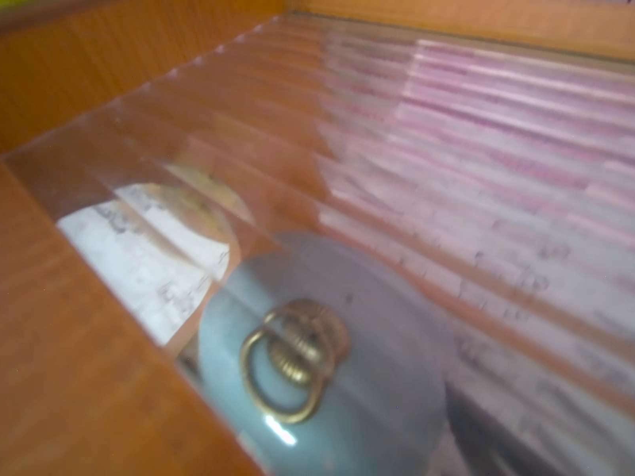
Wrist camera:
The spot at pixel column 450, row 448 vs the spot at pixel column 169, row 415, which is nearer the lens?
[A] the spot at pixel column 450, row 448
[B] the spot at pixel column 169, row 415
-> [B]
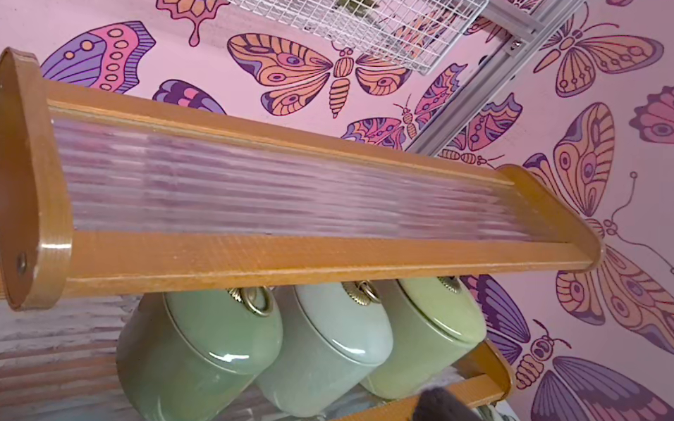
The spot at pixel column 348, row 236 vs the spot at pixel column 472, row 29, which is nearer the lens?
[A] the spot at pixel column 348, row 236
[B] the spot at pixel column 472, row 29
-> [A]
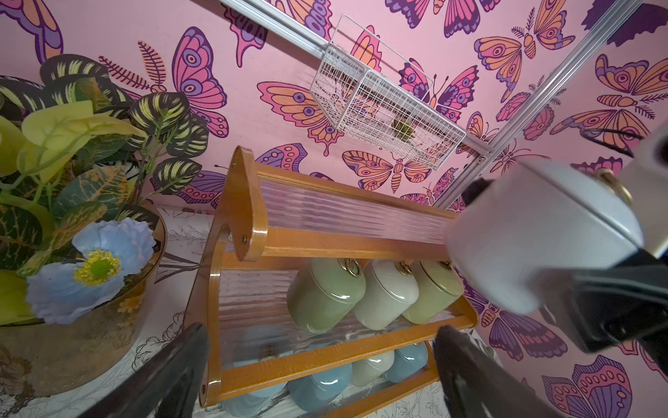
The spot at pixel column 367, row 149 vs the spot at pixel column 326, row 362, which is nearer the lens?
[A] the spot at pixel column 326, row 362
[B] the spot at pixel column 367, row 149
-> [A]
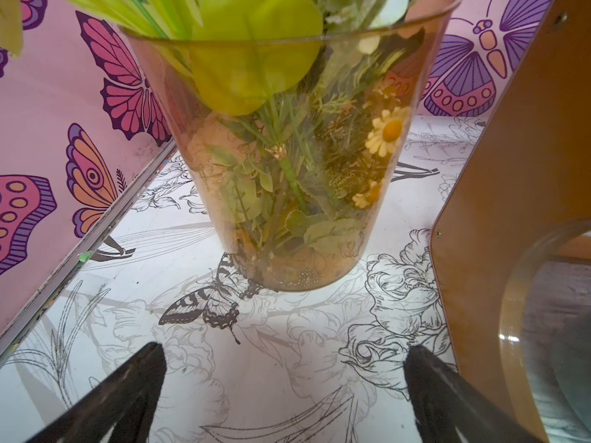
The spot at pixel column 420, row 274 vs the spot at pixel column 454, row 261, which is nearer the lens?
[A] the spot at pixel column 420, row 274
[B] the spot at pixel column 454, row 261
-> [B]
